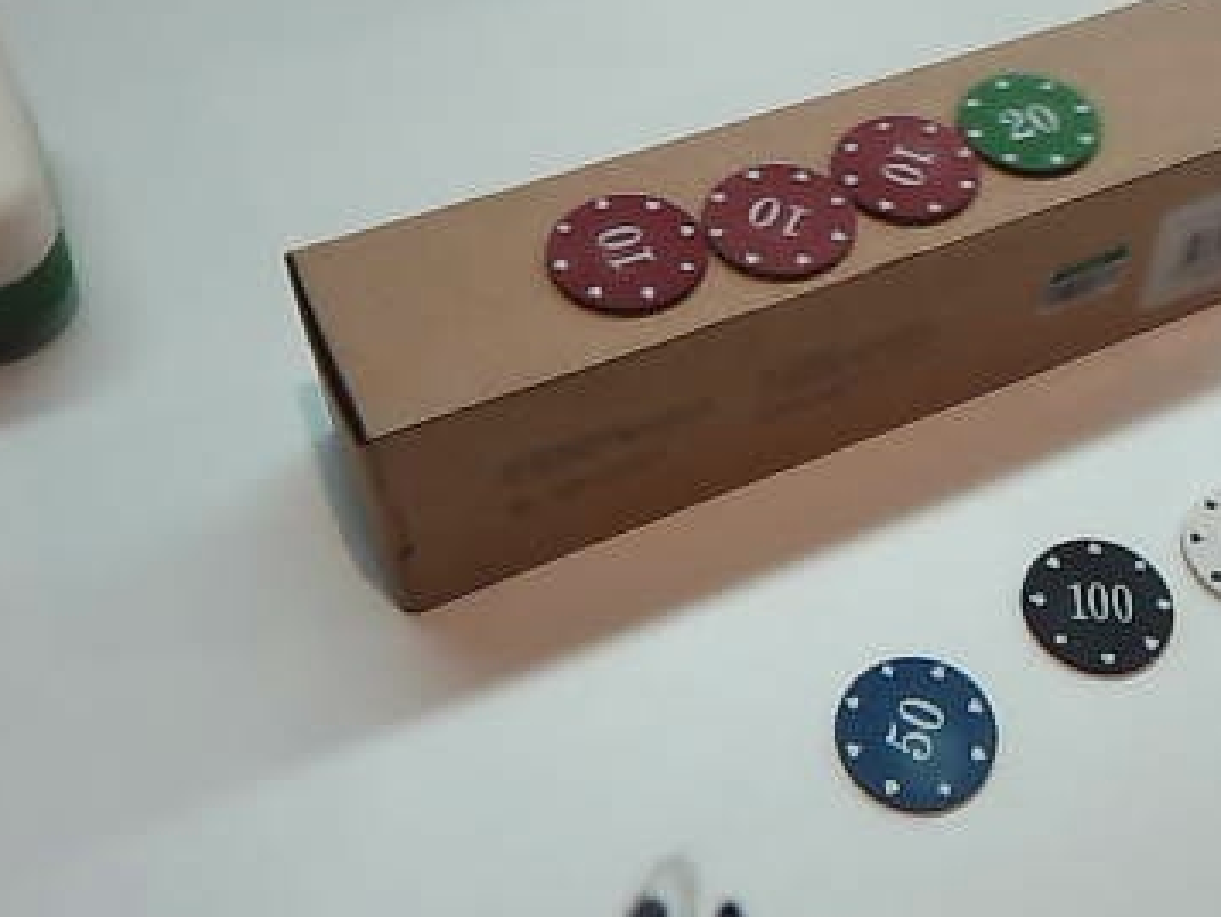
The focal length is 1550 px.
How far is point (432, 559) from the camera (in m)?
0.374
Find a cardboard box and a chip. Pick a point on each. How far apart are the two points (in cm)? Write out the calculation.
Cardboard box: at (518, 425), depth ≈ 35.6 cm
Chip: at (914, 720), depth ≈ 37.6 cm
Difference in the image plane ≈ 11.7 cm
Depth difference = 37.6 - 35.6 = 2.0 cm
Total distance = sqrt(difference in the image plane^2 + depth difference^2) = sqrt(11.7^2 + 2.0^2) = 11.9 cm
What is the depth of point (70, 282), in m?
0.434
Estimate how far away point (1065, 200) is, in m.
0.402
